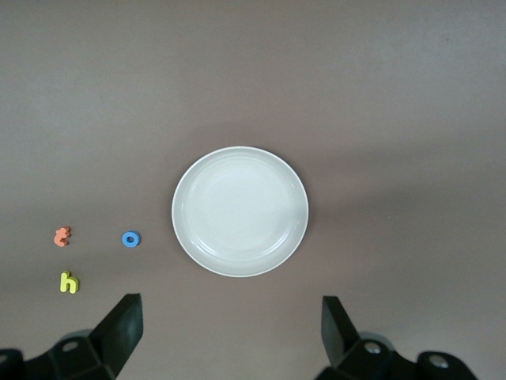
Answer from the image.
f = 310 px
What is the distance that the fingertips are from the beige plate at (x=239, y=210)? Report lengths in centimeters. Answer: 30.3 cm, roughly.
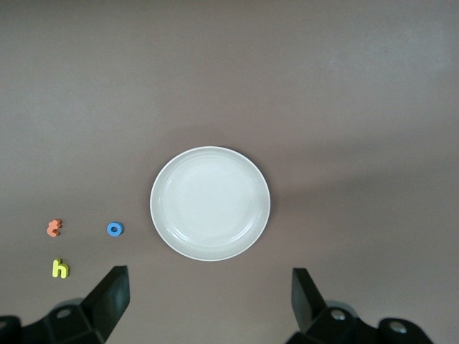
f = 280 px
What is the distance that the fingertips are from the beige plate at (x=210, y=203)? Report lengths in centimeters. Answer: 31.7 cm, roughly.
